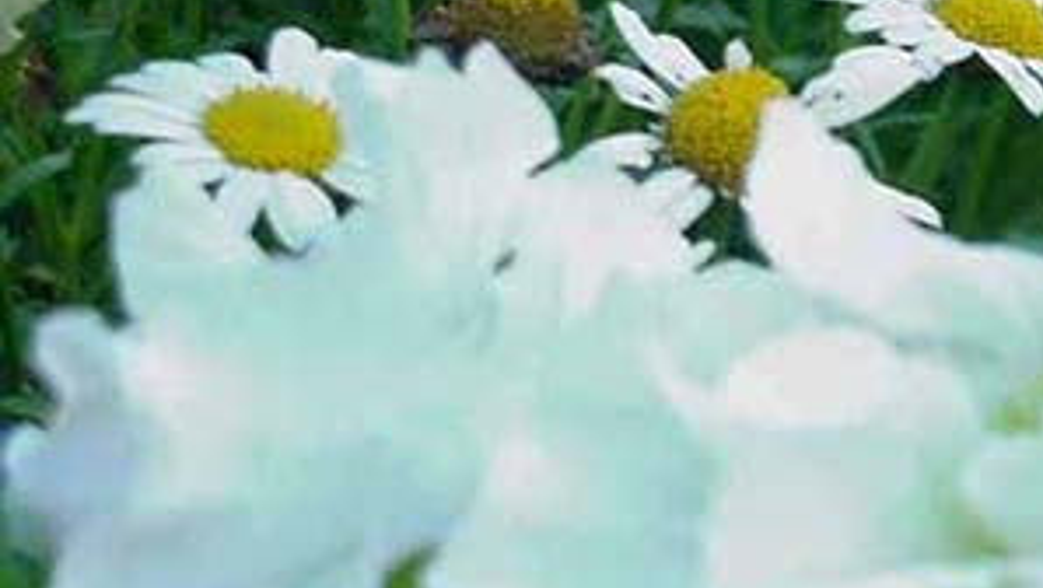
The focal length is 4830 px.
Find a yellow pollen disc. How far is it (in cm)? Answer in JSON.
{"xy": [274, 131], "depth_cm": 47.1}
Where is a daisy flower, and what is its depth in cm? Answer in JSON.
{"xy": [985, 40], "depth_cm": 51.2}
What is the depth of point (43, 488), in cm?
36.5
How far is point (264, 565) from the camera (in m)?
0.364
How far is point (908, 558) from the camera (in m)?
0.360
